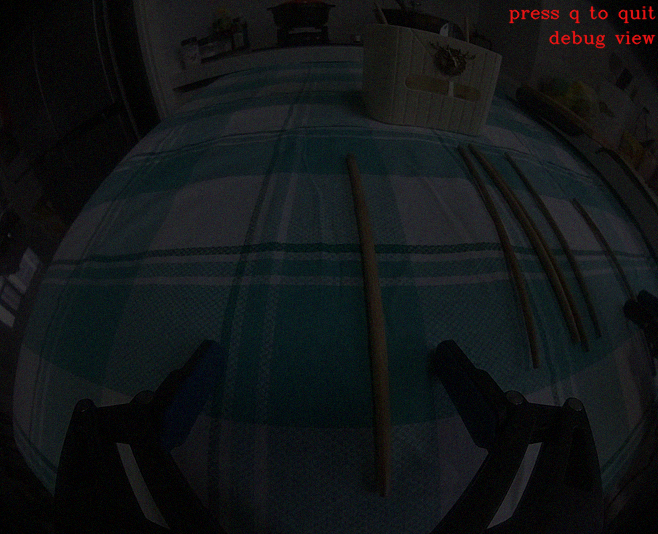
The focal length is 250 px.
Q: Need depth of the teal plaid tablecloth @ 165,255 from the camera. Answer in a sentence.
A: Looking through the camera, the teal plaid tablecloth @ 165,255 is about 14.3cm away.
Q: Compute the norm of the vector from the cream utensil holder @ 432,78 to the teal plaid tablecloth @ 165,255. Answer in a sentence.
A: The Euclidean distance from the cream utensil holder @ 432,78 to the teal plaid tablecloth @ 165,255 measures 30.2cm.
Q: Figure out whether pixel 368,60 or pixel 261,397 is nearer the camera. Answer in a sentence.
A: Between pixel 261,397 and pixel 368,60, the one that comes first in depth is pixel 261,397.
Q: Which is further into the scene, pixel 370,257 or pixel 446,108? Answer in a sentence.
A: Of pixel 370,257 and pixel 446,108, the camera is farther from pixel 446,108.
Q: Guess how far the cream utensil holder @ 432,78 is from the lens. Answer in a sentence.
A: The z-distance from the camera to the cream utensil holder @ 432,78 is 19.8cm.
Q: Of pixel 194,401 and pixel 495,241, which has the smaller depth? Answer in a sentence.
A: For pixel 194,401 versus pixel 495,241, closer to the camera is pixel 194,401.
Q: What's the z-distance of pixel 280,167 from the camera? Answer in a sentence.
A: Pixel 280,167 lies at roughly 19.4cm from the camera.
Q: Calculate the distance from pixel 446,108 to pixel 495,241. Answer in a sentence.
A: The actual distance between pixel 446,108 and pixel 495,241 is close to 18.9cm.
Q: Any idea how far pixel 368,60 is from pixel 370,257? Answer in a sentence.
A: distance from pixel 368,60 to pixel 370,257 is roughly 26.7cm
